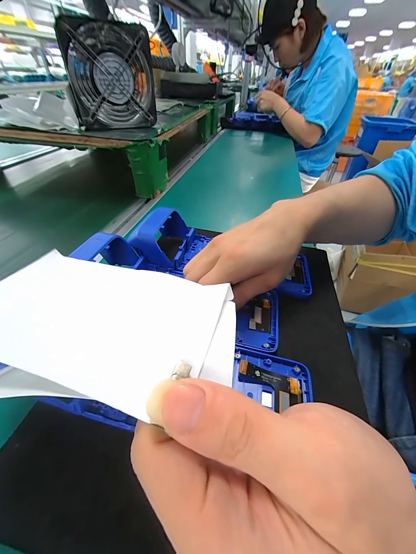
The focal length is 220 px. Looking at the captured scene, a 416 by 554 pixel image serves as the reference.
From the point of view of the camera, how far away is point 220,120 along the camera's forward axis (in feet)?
4.204

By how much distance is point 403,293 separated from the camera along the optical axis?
1.029m

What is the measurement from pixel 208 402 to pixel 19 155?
2.642ft

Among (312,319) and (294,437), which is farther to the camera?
(312,319)

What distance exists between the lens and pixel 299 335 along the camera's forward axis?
8.87 inches

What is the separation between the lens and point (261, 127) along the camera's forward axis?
107.9 cm

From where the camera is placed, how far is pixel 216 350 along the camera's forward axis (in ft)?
0.388

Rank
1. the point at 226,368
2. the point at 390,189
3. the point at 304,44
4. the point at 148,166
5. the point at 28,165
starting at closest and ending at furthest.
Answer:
the point at 226,368, the point at 390,189, the point at 148,166, the point at 28,165, the point at 304,44

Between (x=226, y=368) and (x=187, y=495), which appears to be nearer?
(x=187, y=495)

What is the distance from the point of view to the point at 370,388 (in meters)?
0.303

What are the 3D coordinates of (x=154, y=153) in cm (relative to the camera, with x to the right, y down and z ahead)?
(-10.3, -23.6, 42.2)

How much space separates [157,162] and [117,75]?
16.0cm

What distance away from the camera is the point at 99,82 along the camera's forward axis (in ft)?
1.323

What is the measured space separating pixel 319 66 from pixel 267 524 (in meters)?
1.243

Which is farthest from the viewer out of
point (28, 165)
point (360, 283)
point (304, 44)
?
point (360, 283)

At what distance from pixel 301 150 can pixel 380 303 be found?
833 millimetres

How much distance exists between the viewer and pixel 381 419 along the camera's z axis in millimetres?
269

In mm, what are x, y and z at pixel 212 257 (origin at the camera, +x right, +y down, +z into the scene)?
(5, -18, 203)

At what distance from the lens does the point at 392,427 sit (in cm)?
25.5

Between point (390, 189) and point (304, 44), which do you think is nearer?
point (390, 189)

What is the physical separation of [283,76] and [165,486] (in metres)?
1.349

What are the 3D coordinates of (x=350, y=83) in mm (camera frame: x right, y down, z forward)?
(551, -746, 854)

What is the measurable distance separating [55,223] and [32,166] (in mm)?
316
